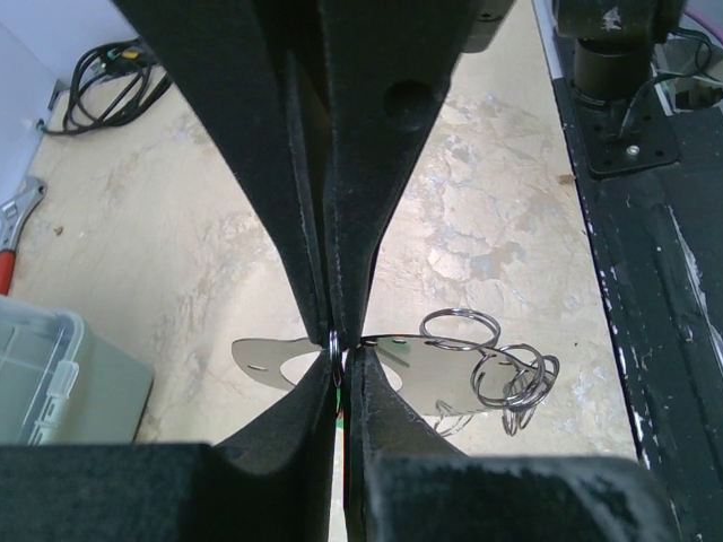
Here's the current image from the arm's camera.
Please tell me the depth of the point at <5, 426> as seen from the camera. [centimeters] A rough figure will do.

Estimated at 33 centimeters.

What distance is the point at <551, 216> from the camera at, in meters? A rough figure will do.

Roughly 0.41 meters.

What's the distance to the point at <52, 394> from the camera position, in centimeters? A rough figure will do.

34 centimeters, roughly.

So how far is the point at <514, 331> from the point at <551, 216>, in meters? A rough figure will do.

Straight line: 0.11 meters.

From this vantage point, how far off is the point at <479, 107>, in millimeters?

The point at <479, 107> sits about 494 millimeters away.

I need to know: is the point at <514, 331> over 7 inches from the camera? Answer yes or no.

yes

